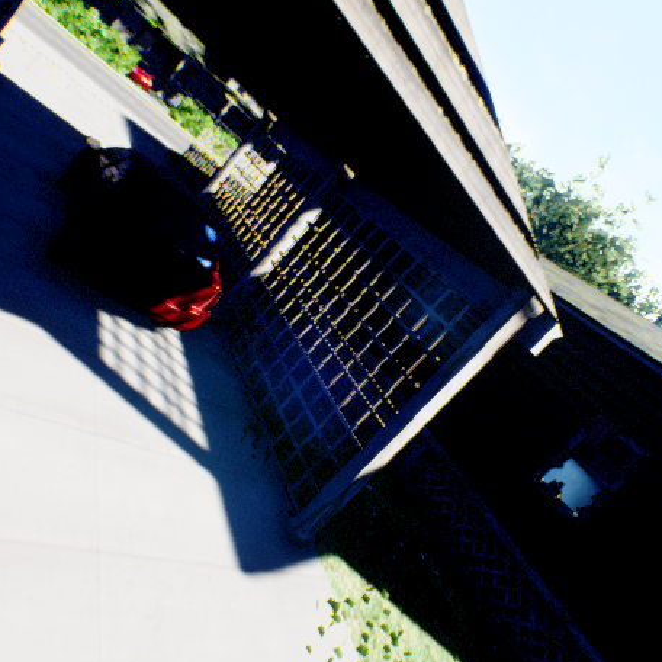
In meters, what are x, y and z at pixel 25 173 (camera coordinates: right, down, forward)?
(-4.92, -2.57, 8.32)

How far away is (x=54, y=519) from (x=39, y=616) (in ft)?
2.38

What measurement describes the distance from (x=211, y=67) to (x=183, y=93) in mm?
4116

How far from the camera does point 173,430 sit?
211 inches

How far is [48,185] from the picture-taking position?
8624 millimetres

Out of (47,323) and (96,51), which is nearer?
(47,323)

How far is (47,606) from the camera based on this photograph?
3.03 meters

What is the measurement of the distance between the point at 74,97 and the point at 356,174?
12857mm

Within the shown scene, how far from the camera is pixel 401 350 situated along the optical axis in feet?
35.3

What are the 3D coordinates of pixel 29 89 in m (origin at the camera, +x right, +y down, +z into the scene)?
(-7.53, -6.13, 12.97)

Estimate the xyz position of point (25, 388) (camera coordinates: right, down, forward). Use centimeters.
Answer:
(-264, 51, 440)

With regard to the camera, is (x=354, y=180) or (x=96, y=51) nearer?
(x=354, y=180)

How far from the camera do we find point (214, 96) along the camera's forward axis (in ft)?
167

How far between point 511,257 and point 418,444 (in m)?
6.20

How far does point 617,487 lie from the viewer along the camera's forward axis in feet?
21.3

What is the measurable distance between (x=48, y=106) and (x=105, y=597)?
1342 centimetres

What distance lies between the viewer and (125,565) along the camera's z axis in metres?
3.60

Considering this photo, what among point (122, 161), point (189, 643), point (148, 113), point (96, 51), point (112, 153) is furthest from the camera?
point (96, 51)

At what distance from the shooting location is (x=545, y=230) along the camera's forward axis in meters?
74.9

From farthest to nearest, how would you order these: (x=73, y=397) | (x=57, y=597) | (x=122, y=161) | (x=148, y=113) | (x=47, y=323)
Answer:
(x=148, y=113) > (x=122, y=161) > (x=47, y=323) > (x=73, y=397) > (x=57, y=597)

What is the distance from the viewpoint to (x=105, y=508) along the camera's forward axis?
12.8ft

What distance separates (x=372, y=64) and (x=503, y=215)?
1.56 meters
